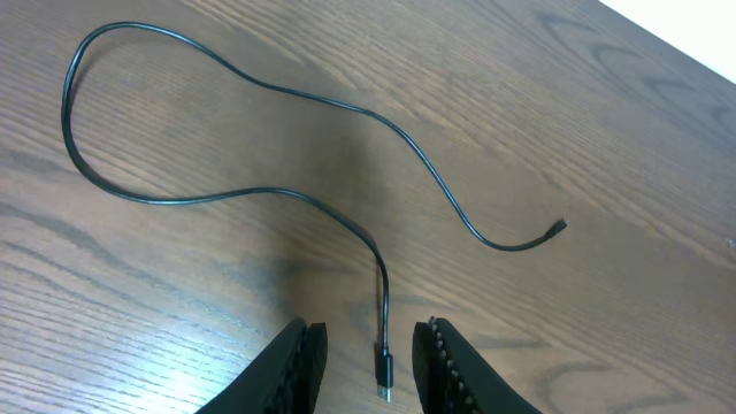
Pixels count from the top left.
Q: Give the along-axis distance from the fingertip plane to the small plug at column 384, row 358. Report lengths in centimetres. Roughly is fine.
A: 17 cm.
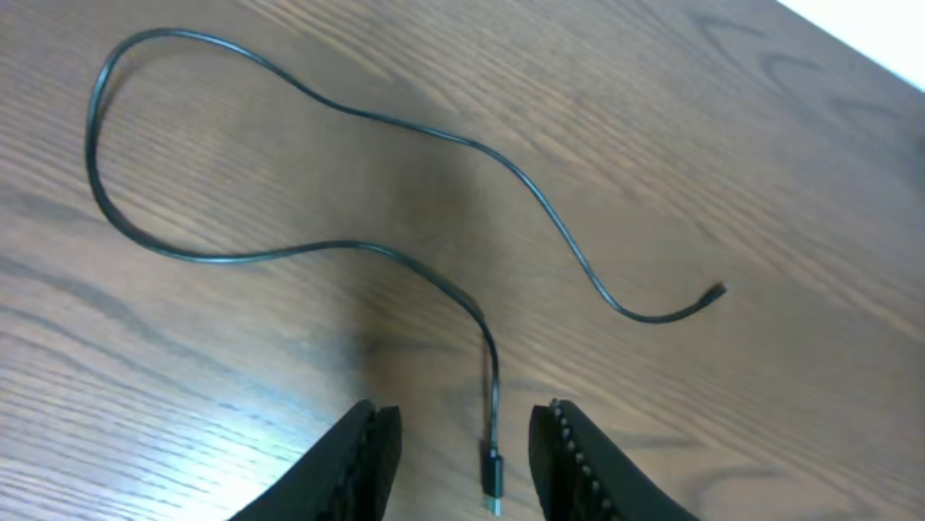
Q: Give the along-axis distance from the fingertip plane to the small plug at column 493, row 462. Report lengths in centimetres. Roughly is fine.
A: 16 cm.
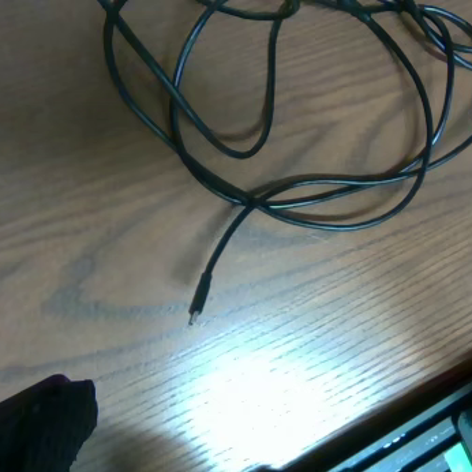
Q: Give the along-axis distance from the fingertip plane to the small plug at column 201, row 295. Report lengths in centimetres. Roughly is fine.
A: 18 cm.
